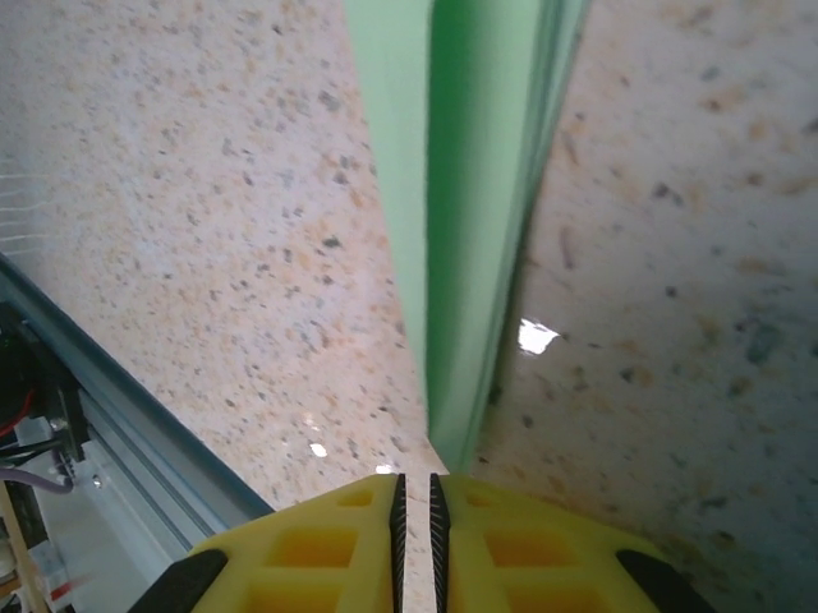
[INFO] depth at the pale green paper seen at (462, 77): 7cm
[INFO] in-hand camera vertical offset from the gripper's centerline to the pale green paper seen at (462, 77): 7cm up
